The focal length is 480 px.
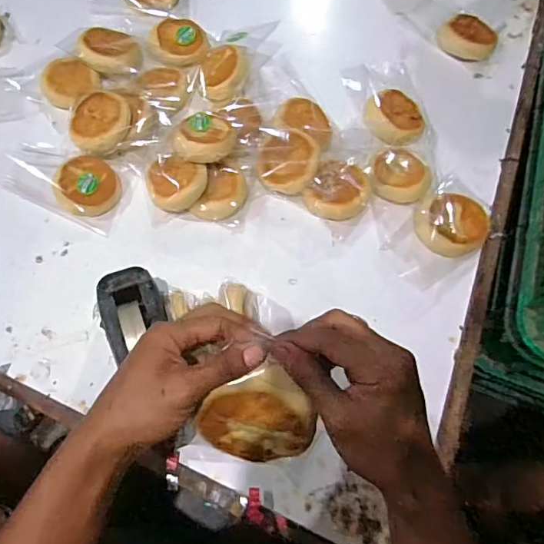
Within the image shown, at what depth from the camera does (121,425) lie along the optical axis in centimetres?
32.2

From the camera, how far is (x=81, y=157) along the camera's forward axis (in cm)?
68.4

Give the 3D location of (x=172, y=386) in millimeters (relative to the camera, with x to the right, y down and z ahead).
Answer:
(-71, 79, 333)

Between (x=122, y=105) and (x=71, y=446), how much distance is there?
0.556 metres

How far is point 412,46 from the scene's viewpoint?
2.794 ft

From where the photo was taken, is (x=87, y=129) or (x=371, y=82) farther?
(x=371, y=82)

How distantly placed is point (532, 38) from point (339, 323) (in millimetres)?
795

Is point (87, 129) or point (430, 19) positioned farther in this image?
point (430, 19)

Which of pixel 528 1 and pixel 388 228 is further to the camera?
pixel 528 1

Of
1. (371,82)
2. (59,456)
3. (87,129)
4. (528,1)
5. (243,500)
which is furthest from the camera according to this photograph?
(528,1)

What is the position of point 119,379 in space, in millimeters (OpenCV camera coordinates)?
(-112, 78, 341)

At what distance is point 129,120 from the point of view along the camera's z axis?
2.322ft

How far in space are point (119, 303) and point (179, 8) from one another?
1.894ft

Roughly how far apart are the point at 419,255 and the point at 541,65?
0.412m

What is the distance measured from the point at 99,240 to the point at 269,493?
0.402 m

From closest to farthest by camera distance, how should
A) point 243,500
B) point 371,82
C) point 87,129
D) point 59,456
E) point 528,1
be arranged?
point 59,456 → point 243,500 → point 87,129 → point 371,82 → point 528,1

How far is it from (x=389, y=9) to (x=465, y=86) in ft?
0.660

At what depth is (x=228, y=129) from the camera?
2.179 ft

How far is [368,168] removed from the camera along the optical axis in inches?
29.21

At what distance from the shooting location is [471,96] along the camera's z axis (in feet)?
2.711

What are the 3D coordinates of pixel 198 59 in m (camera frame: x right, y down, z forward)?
(-0.121, -0.348, 0.747)

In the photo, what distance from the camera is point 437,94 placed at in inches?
32.84

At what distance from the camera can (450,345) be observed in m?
0.689
